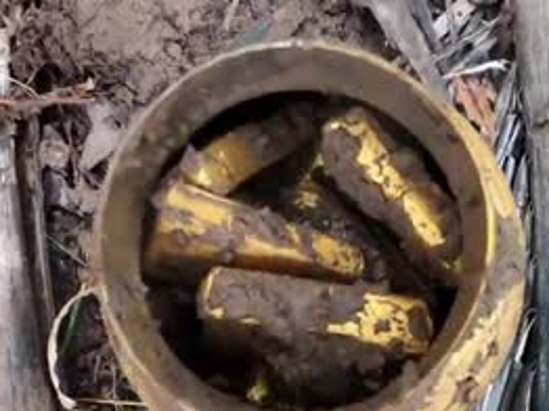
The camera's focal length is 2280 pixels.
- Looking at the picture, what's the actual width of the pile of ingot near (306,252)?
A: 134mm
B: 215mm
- A
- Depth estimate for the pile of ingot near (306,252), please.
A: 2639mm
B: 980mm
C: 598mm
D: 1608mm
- B
